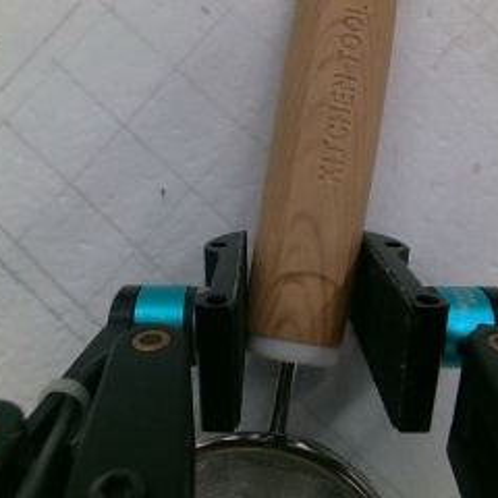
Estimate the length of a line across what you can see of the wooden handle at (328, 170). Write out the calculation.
True size ~ 1.9 cm
Edges: (270, 161), (371, 178)
Size in the image = sqrt((371 - 270)**2 + (178 - 161)**2) = 102 px
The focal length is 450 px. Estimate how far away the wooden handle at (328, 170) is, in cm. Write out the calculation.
Distance from the camera = focal length * true size / size in the image = 450 * 1.9 / 102 = 8.4 cm
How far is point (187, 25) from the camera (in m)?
0.11
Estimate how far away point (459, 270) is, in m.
0.11
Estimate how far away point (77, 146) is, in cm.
11.3
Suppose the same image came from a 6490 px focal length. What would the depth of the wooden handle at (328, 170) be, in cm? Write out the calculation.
Distance from the camera = focal length * true size / size in the image = 6490 * 1.9 / 102 = 120.9 cm
